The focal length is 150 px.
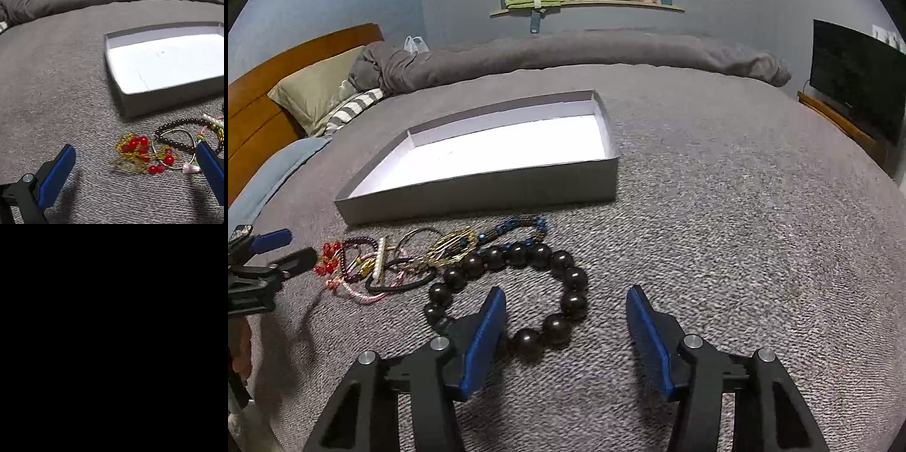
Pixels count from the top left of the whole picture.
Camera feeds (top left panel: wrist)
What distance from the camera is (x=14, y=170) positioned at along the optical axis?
0.149 m

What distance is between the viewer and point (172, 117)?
0.545ft

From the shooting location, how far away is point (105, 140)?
0.164 metres

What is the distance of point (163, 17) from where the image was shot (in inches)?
15.90

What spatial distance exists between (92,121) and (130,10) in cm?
49.7

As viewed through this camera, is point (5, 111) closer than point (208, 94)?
No

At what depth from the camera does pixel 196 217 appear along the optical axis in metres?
0.091

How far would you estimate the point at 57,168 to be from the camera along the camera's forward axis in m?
0.091

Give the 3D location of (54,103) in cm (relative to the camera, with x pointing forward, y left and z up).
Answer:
(21.4, 8.4, 1.1)

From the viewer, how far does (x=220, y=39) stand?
26.6cm

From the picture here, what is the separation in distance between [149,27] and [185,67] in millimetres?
122

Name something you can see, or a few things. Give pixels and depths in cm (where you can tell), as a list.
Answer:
- shallow grey box (198, 90): 15.9 cm
- grey bedspread (35, 92): 24.0 cm
- thin metal bangle (173, 149)
- small-bead dark bracelet (175, 125)

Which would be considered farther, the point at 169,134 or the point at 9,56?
the point at 9,56

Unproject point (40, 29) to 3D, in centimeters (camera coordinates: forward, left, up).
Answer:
(49.9, 29.4, 31.0)

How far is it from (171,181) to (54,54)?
13.20 inches

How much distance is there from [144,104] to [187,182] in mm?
91

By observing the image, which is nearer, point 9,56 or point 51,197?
point 51,197

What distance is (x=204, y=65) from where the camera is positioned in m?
0.217
